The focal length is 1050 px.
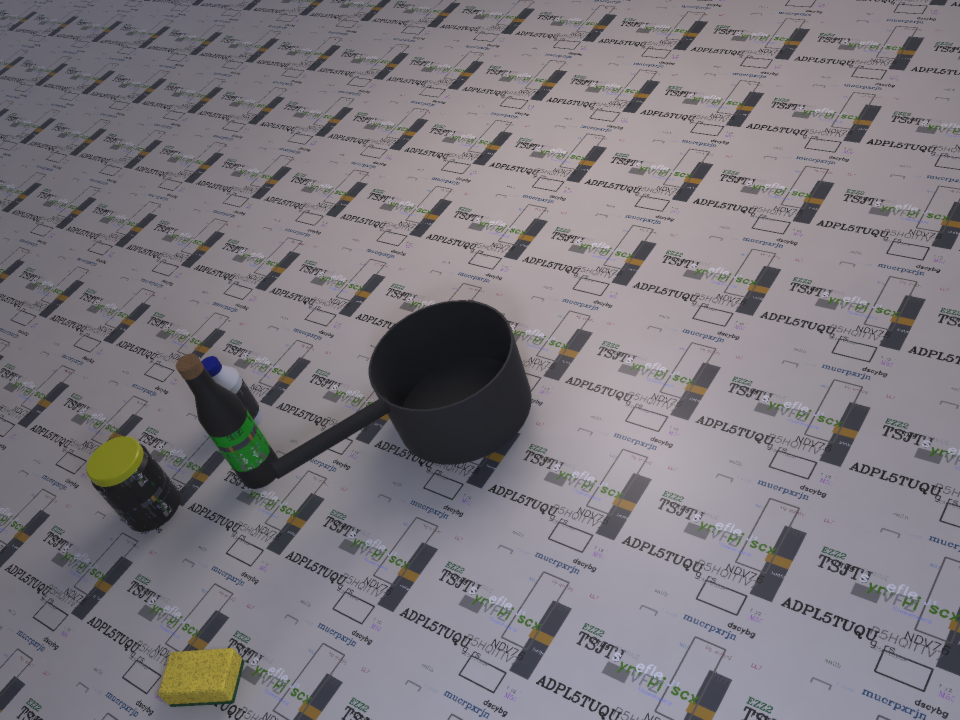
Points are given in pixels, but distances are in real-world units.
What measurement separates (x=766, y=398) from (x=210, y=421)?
0.72m

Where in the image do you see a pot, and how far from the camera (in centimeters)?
[437,376], 152.2 centimeters

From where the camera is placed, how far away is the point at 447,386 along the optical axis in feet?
4.93

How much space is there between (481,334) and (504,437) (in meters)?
0.17

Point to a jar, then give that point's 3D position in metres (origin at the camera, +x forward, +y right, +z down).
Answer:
(133, 483), at (1.404, -0.463, 0.165)

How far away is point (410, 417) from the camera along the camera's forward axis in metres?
1.34

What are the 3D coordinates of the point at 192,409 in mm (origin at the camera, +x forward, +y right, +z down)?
(1625, -445, 77)

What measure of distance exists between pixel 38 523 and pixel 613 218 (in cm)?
98.5

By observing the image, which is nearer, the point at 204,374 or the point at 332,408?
the point at 204,374

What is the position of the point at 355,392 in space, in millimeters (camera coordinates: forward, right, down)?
(1552, -184, 48)

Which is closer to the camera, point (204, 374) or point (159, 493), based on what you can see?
point (204, 374)

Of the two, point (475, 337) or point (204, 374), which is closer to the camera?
point (204, 374)

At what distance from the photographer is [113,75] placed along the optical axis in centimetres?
254.9

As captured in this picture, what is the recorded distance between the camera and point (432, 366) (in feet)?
5.01

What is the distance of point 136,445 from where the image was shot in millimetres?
1419

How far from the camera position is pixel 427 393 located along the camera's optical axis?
4.933ft

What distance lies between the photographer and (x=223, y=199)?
202.2 centimetres

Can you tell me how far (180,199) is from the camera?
2.06 metres

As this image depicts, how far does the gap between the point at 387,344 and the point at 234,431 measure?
0.776ft
